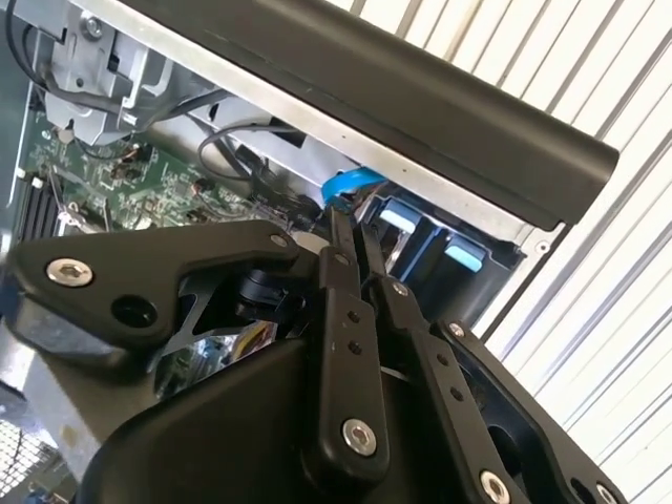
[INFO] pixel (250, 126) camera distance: 249 mm
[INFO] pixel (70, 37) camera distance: 268 mm
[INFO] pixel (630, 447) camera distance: 342 mm
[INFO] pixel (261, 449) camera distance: 64 mm
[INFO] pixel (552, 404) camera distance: 351 mm
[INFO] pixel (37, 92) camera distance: 377 mm
